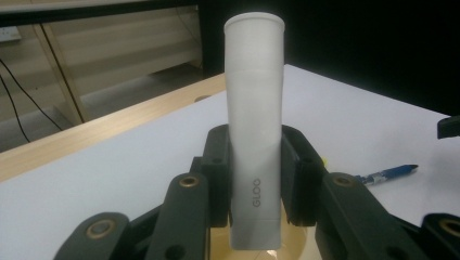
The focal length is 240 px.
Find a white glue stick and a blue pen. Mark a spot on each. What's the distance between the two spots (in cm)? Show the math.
White glue stick: at (254, 29), depth: about 8.6 cm
Blue pen: at (379, 177), depth: about 28.0 cm
Gap in the image plane: about 19.3 cm
Depth gap = 28.0 - 8.6 = 19.4 cm
Distance = sqrt(gap in the image plane^2 + depth gap^2) = sqrt(19.3^2 + 19.4^2) = 27.4 cm
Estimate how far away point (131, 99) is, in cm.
176.0
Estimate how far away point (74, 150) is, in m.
0.352
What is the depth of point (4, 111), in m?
1.086
